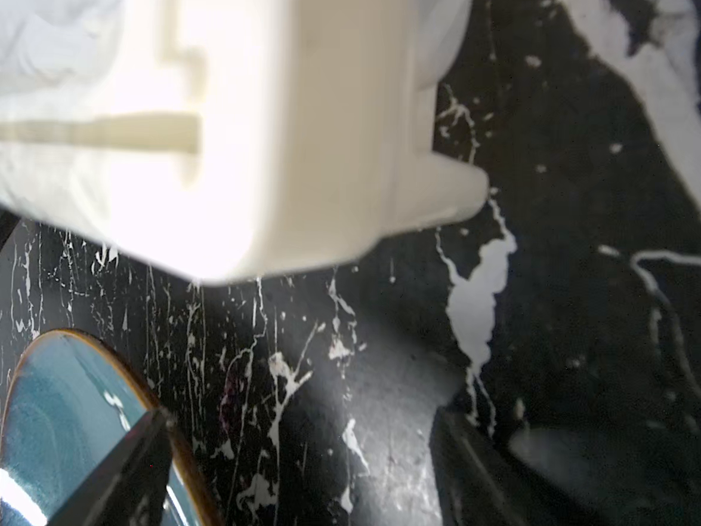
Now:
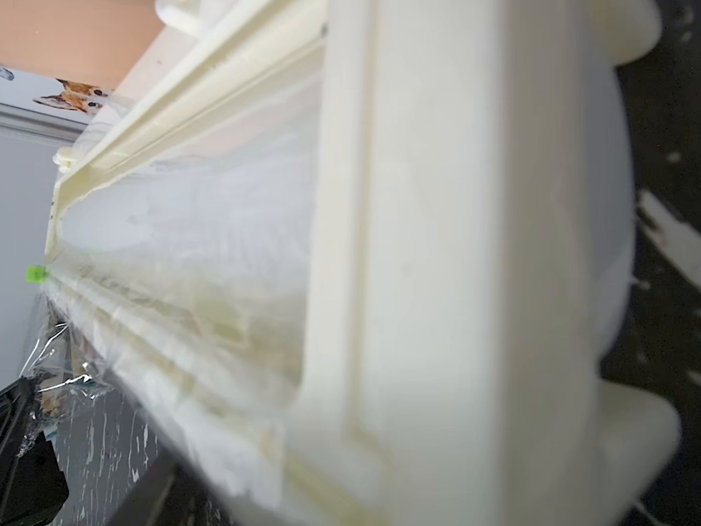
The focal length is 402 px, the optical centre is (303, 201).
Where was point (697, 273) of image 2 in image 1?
out of view
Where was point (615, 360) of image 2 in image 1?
[468, 65]
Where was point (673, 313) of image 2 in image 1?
[522, 10]
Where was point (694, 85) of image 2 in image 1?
out of view
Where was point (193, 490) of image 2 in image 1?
on the gripper
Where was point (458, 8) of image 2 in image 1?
out of view
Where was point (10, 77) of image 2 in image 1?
out of view
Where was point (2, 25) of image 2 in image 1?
out of view
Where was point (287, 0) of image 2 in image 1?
out of view
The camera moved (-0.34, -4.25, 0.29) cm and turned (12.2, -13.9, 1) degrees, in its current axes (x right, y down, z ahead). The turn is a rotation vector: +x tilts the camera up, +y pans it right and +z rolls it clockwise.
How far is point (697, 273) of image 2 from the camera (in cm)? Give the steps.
Same point in image 1: out of view, so can't triangulate
Estimated depth ≈ 7.6 cm
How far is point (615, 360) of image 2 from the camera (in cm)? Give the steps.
Same point in image 1: (468, 65)
Lens distortion: small, but non-square pixels can throw off triangulation
Estimated depth ≈ 8.4 cm
